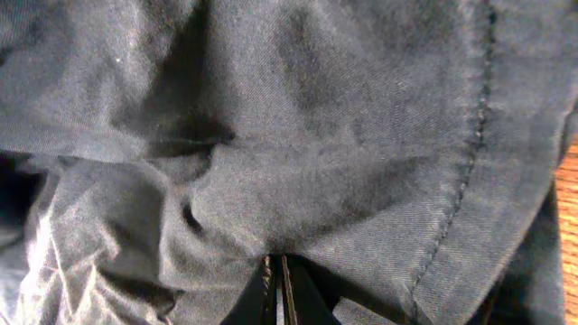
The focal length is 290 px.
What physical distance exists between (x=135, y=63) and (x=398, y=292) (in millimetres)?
107

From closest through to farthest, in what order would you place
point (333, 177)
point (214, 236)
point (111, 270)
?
point (333, 177)
point (214, 236)
point (111, 270)

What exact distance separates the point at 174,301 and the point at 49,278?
76mm

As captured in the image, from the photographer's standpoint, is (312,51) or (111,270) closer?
(312,51)

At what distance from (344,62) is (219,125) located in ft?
0.147

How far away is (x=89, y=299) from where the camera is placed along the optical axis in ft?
0.440

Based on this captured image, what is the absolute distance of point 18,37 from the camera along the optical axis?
105mm

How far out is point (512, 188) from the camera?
2.67 inches

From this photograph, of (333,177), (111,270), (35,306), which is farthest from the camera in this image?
(35,306)

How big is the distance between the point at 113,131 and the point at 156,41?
0.119ft

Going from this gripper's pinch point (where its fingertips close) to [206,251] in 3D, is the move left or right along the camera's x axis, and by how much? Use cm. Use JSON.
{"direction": "left", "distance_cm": 2.8}

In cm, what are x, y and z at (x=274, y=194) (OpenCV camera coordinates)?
(-0.4, 1.0, 9.1)

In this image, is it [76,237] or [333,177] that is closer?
[333,177]

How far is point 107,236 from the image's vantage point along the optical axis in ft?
0.397

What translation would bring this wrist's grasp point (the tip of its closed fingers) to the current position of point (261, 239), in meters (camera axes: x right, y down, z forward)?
(-0.008, -0.009, 0.001)

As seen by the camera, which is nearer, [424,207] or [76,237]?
[424,207]

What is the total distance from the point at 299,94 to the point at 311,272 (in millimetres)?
56

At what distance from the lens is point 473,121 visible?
68 mm

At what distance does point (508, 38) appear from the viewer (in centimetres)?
6.3

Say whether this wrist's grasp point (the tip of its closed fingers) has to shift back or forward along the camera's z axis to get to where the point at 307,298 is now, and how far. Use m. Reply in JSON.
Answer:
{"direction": "back", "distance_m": 0.031}

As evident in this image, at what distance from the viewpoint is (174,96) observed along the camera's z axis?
0.322 ft

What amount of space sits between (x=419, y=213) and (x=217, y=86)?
7.0cm

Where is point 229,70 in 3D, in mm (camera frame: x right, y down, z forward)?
(-17, -28, 89)

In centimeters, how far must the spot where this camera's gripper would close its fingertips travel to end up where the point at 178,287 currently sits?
5.0

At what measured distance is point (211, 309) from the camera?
111 millimetres

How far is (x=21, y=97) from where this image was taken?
11.2 cm

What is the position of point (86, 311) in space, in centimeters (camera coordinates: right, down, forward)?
(-9.7, 7.2, 14.1)
